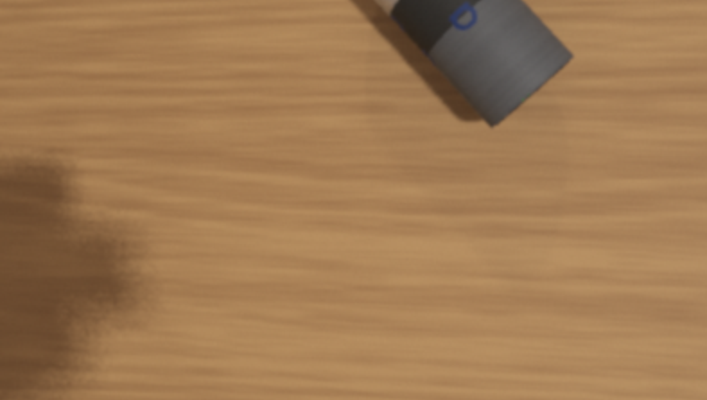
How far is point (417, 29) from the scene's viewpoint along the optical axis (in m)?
0.209

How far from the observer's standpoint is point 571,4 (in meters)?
0.224

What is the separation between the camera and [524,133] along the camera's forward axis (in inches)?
8.93

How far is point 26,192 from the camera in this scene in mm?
247

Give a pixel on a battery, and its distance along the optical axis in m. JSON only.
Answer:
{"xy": [463, 15], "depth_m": 0.202}

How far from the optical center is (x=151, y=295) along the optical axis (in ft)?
0.798

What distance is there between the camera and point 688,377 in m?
0.224

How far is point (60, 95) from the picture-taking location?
0.801 ft
